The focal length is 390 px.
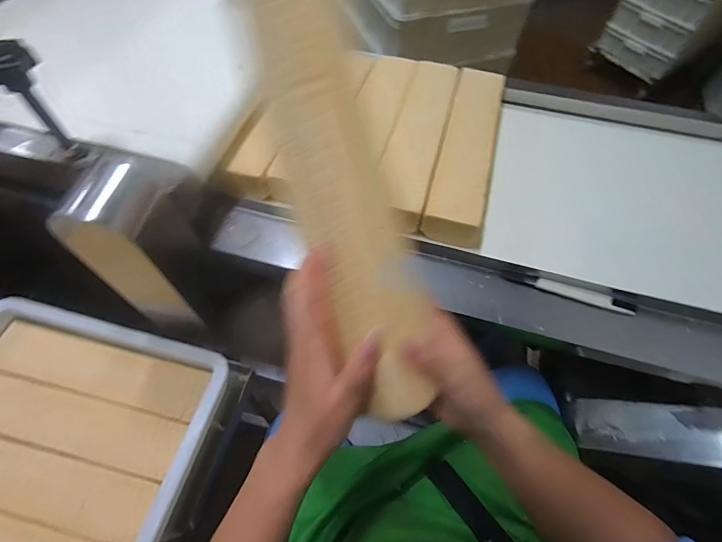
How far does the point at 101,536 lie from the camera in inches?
19.30

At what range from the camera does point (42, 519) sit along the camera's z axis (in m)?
0.50

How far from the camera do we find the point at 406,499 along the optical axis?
1.805 feet

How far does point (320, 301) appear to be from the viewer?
11.22 inches

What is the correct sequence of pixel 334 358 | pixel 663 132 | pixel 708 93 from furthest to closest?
1. pixel 708 93
2. pixel 663 132
3. pixel 334 358

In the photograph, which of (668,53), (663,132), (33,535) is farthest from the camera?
(668,53)

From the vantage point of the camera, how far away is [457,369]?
11.29 inches

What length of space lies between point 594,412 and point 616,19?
93.33 inches

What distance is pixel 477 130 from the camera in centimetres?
60.6

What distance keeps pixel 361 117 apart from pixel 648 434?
25.18 inches

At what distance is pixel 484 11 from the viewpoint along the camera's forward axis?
3.463 ft

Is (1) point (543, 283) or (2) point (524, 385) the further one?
(2) point (524, 385)

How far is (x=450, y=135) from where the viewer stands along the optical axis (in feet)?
2.00

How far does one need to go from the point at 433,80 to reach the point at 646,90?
2.18 m

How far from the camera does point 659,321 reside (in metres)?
0.50

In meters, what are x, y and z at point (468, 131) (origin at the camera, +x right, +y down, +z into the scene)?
(0.168, -0.219, 0.608)

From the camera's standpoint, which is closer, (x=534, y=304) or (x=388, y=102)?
(x=534, y=304)

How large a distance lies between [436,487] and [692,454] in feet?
1.14

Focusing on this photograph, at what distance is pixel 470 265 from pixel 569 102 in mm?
441

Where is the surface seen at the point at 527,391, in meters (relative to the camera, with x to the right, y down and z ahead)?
(0.284, 0.206, 0.663)

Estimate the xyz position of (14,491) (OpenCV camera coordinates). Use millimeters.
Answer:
(-458, 291, 513)

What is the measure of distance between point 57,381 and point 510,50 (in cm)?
131.3

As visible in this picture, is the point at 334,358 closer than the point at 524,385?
Yes
